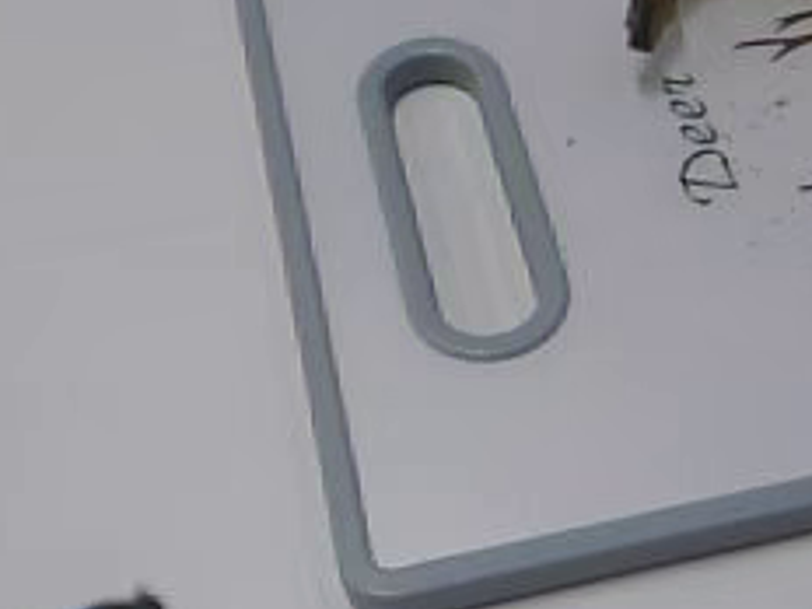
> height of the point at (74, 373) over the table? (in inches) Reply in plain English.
Its height is 0.0 in.
